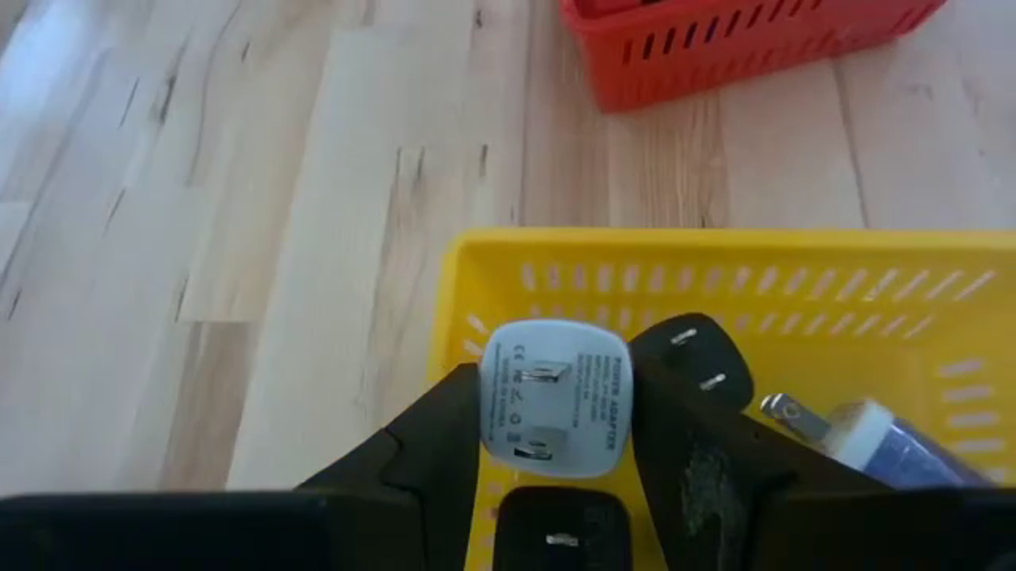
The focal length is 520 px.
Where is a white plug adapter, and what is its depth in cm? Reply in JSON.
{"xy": [556, 365], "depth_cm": 9.7}
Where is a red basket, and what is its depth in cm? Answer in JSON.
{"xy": [669, 48], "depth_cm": 17.0}
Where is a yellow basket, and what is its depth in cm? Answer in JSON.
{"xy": [865, 314], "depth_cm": 14.1}
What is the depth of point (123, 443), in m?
0.188
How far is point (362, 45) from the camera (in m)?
0.242
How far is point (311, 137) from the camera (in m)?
0.226
